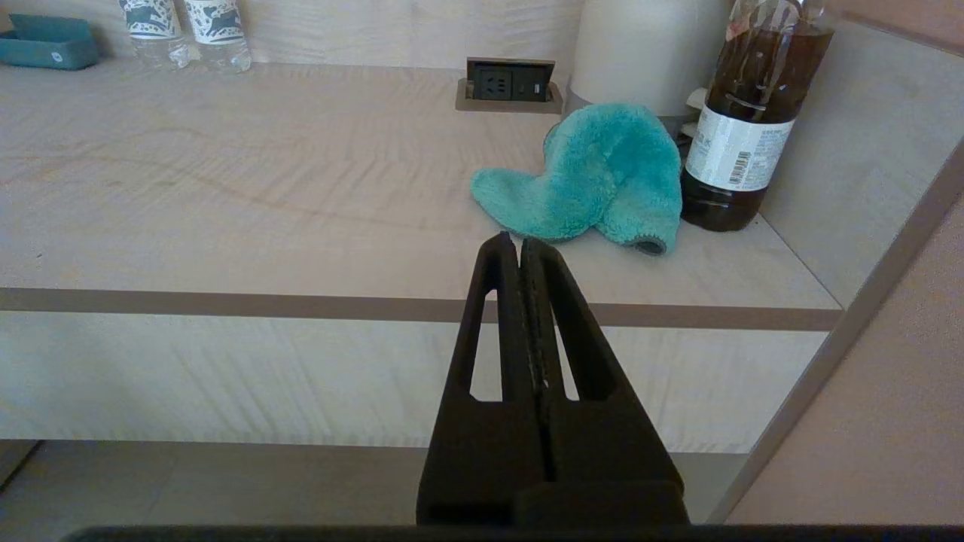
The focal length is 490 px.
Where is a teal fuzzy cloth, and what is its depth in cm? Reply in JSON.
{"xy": [607, 185], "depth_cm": 35.4}
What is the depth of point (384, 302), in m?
0.301
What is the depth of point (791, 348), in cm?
30.7
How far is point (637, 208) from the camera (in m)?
0.346
